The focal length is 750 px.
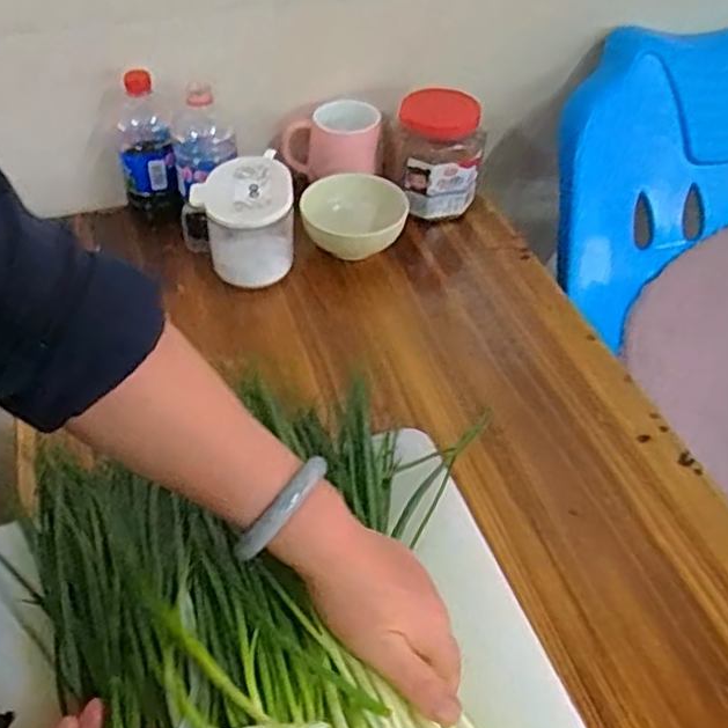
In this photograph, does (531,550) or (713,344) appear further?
(713,344)

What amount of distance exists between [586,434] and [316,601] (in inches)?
14.84

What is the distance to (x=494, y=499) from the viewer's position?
0.63 m

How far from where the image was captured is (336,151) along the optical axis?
915 mm

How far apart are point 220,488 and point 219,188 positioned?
1.587ft

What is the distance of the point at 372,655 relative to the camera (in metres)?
0.40

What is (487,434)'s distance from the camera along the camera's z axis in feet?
2.22

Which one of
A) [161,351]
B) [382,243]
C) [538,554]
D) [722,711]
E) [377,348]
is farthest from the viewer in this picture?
[382,243]

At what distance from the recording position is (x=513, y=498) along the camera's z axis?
2.083ft

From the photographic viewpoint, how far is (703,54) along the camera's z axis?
985mm

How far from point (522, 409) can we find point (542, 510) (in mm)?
109

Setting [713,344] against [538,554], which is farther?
[713,344]

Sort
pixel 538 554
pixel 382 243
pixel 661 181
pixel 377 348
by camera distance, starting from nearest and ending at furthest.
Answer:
pixel 538 554 < pixel 377 348 < pixel 382 243 < pixel 661 181

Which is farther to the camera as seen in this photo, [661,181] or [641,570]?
[661,181]

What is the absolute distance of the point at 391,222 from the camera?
2.709 ft

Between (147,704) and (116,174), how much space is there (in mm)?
643

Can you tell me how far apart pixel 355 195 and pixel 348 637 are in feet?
1.86

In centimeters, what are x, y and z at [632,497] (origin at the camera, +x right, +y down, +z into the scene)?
(22.4, 11.4, 64.8)

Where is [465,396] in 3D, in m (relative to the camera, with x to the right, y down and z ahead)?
(0.093, 0.032, 0.709)

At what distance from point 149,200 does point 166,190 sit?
2.5cm

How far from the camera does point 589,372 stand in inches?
29.61

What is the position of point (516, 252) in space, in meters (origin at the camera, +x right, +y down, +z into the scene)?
(0.169, -0.123, 0.873)

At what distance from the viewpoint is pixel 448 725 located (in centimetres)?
38.4
